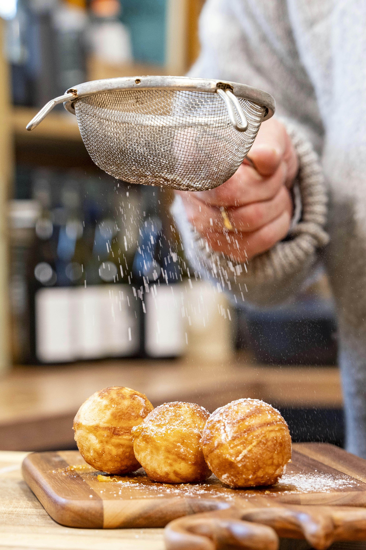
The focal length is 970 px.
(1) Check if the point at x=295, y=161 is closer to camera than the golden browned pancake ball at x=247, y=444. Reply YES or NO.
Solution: NO
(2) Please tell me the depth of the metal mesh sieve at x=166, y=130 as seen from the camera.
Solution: Estimated at 56.0 cm.
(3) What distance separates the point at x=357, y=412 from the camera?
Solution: 73.4 cm.
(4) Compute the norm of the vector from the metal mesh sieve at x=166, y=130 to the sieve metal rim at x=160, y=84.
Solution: Approximately 6.1 cm.
